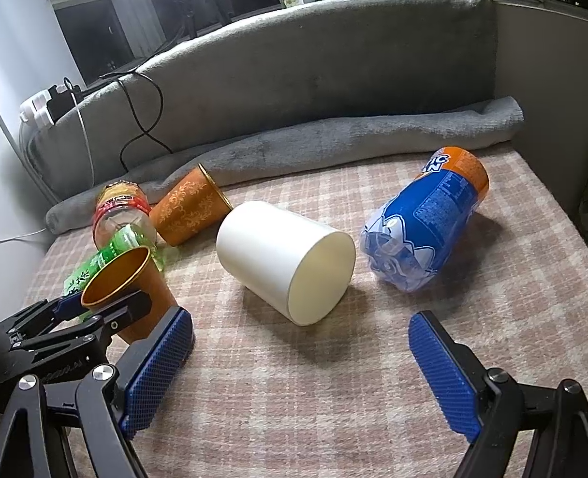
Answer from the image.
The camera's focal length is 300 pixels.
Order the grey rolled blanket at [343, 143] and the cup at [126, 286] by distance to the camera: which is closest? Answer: The cup is nearer the lens.
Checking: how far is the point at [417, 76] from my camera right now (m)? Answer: It's 0.313 m away.
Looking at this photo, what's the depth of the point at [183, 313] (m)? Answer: 0.108 m.
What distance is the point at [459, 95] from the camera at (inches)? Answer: 12.6 in from the camera.
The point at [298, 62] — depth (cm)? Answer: I'd estimate 31.8 cm.
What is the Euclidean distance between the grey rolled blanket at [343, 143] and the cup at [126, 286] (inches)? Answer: I'd say 11.0 in.
